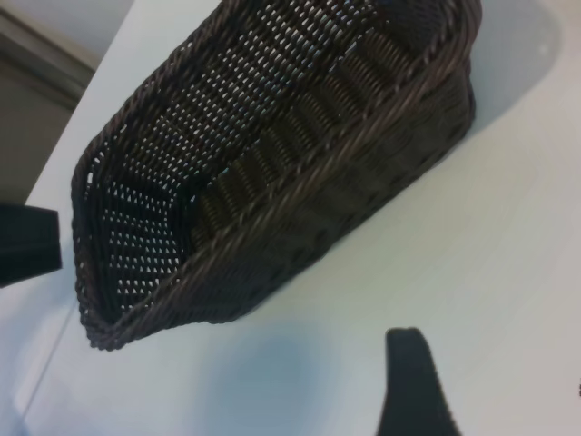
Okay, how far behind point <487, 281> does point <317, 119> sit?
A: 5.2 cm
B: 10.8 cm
B
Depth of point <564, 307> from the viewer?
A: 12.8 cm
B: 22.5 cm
B
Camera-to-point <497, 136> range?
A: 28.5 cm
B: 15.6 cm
A
